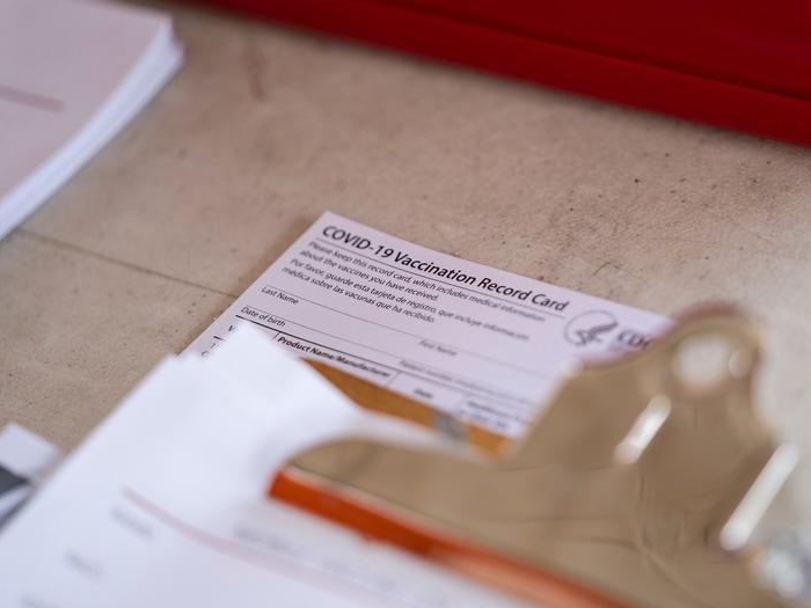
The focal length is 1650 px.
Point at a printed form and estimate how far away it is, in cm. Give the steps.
Position in the image: (429, 323)
Edge pixels: (245, 292), (644, 344)
Size in pixels = sqrt((644 - 245)^2 + (344 - 292)^2) = 402 px
True size: about 10.2 cm
Distance from the camera = focal length * true size / size in pixels = 1650 * 10.2 / 402 = 41.9 cm
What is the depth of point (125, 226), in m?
0.470
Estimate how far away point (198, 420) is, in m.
0.364
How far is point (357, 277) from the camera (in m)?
0.434
